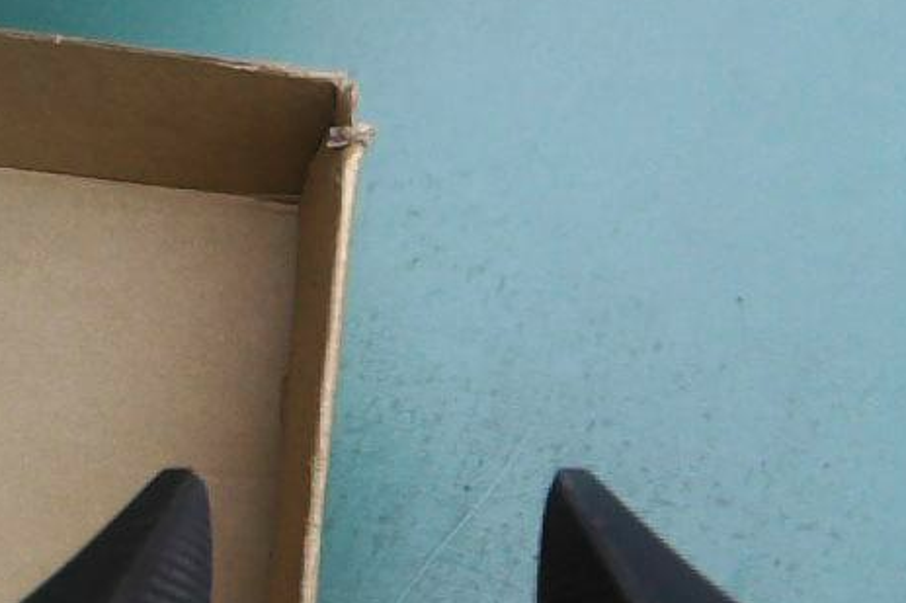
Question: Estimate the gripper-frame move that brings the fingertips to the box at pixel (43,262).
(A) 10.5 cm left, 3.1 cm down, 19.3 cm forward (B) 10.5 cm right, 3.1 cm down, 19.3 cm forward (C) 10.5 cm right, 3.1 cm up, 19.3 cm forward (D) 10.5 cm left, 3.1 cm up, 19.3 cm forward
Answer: (A) 10.5 cm left, 3.1 cm down, 19.3 cm forward

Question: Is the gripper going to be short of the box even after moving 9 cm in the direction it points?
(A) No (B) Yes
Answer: (B) Yes

